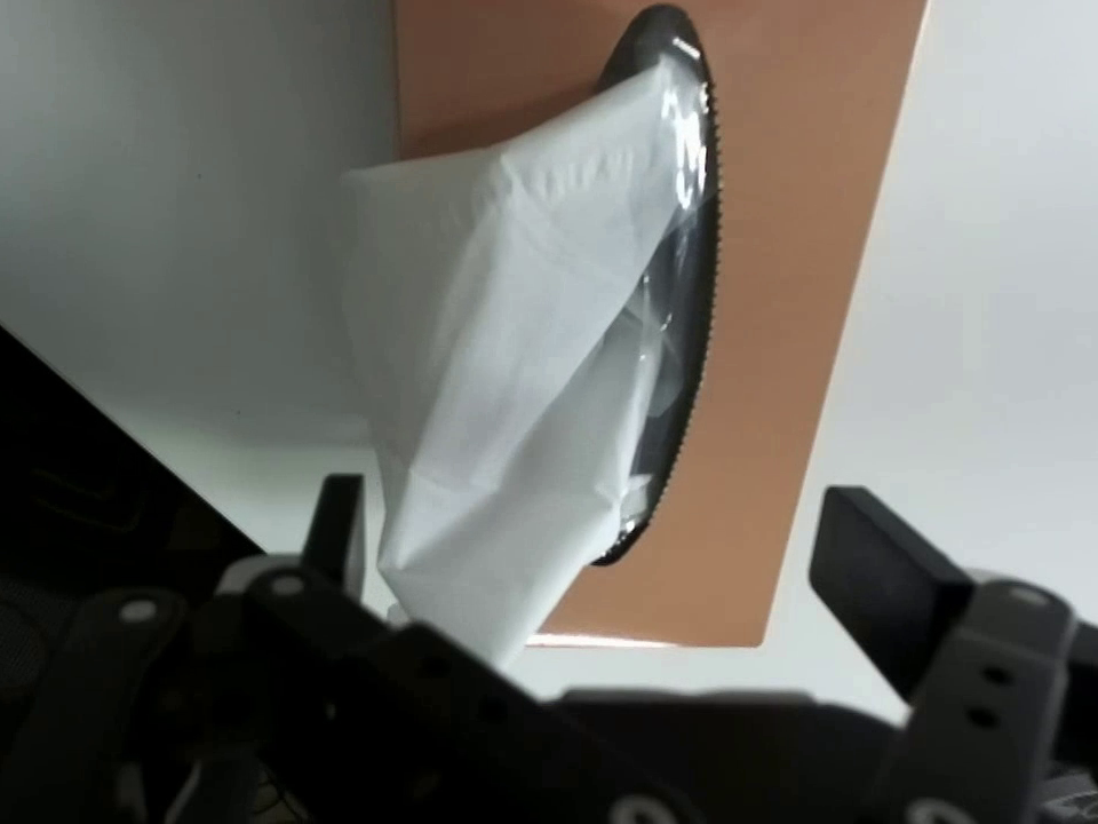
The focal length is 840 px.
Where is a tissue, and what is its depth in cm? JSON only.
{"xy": [512, 331], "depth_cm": 18.3}
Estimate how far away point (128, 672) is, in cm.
9.6
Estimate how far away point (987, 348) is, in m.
0.355
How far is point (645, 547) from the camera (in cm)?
25.9
